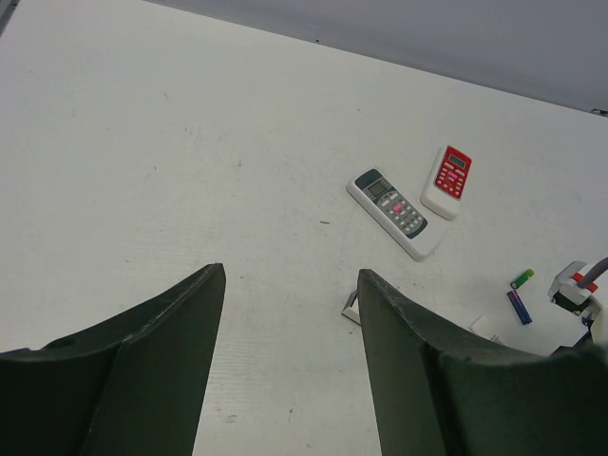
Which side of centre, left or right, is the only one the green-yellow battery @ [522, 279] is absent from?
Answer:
left
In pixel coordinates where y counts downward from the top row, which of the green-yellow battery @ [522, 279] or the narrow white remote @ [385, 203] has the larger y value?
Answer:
the green-yellow battery
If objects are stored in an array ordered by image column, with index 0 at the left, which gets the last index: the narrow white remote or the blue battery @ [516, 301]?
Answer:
the blue battery
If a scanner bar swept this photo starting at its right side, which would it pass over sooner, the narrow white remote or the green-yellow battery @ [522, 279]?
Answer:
the green-yellow battery
